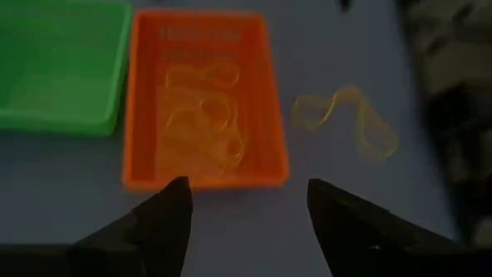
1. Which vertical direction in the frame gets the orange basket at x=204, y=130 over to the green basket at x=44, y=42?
up
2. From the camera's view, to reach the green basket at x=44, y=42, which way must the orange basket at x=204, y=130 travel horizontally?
left
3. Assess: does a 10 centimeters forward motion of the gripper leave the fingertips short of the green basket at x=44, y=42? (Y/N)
Y
